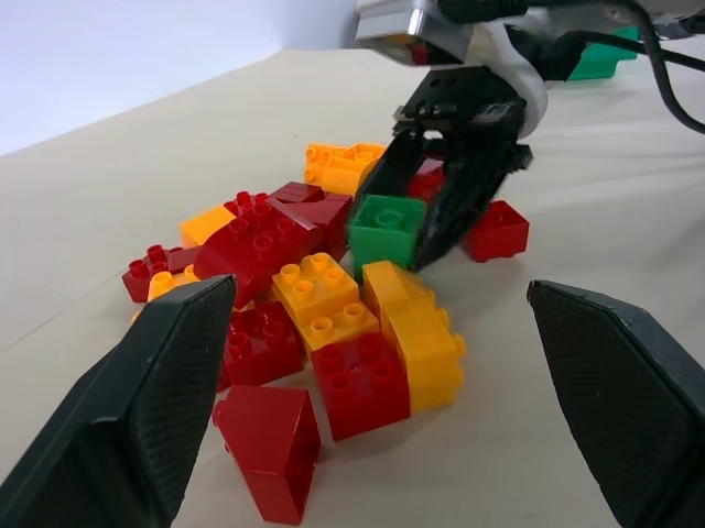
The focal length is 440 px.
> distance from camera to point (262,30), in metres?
about 0.804 m
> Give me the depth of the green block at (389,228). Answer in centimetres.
about 20.4 cm
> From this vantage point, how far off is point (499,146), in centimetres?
about 20.1 cm
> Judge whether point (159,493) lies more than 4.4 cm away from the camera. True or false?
true
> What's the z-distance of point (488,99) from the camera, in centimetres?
about 20.2 cm
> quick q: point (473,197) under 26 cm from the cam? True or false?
true
